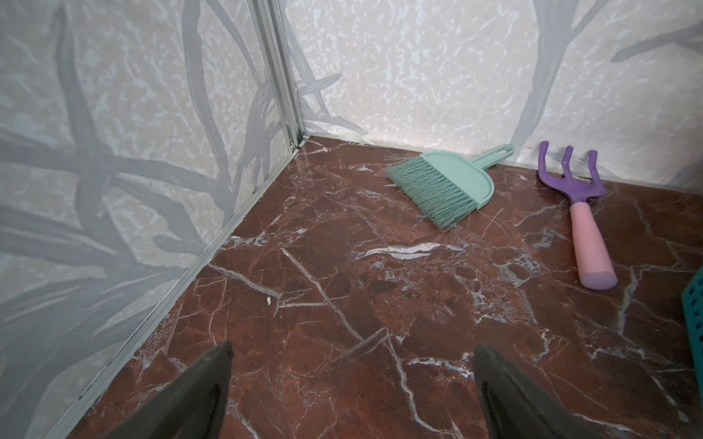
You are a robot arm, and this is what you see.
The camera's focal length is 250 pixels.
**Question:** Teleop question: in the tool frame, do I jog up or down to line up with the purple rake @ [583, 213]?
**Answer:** down

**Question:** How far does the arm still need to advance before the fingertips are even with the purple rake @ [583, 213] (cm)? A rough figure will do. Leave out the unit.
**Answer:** 19

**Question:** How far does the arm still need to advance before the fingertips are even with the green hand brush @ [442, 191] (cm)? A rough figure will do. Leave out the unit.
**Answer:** 25

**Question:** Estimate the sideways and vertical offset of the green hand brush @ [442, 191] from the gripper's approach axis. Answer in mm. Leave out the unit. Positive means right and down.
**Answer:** (+123, +31)

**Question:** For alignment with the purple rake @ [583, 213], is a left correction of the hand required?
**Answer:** no

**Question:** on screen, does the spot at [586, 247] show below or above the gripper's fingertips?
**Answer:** above

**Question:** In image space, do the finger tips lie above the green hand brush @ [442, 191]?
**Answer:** no

